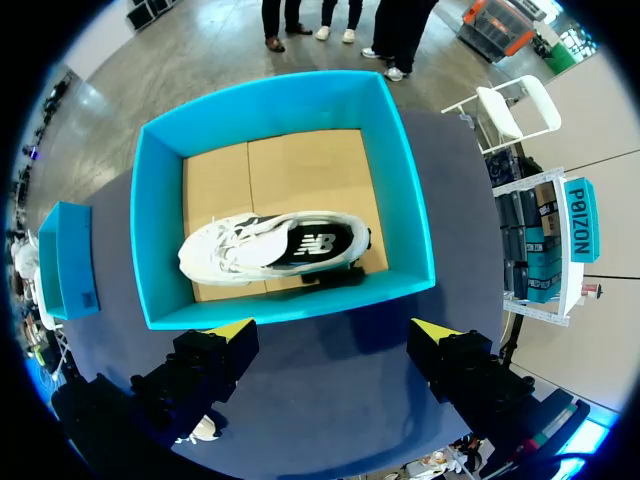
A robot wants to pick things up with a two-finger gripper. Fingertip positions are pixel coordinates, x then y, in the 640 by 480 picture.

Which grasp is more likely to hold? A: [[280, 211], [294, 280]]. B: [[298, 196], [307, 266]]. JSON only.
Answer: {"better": "A", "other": "finger_hits_object"}

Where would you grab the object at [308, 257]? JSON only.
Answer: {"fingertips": [[273, 212], [282, 283]]}

